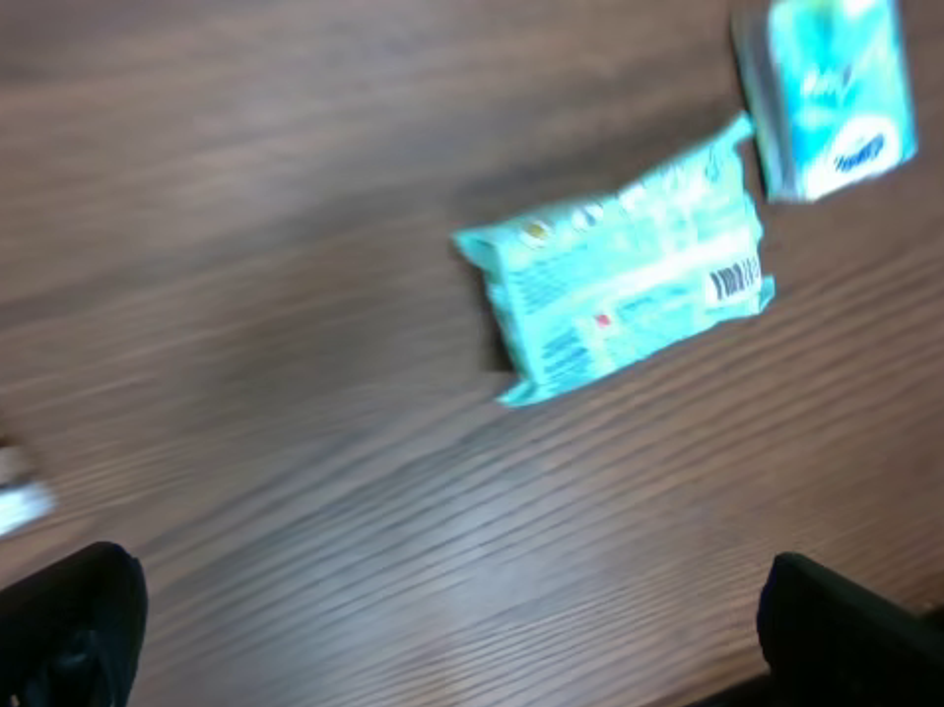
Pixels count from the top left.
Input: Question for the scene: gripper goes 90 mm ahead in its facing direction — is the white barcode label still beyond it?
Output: yes
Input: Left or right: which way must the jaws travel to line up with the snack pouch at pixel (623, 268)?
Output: right
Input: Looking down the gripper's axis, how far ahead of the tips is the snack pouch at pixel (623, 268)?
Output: approx. 161 mm
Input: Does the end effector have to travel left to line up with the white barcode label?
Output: no
